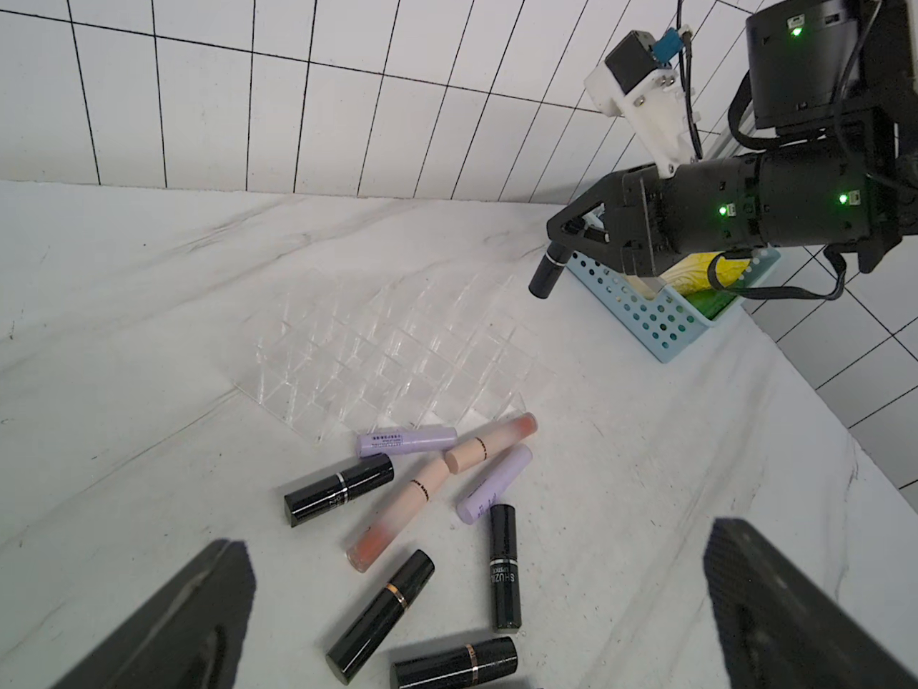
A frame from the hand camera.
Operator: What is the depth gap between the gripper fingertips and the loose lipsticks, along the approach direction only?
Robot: approximately 4.5 inches
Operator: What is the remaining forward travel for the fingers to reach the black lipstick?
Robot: approximately 10.2 inches
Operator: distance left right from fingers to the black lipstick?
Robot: 2.8 inches to the right
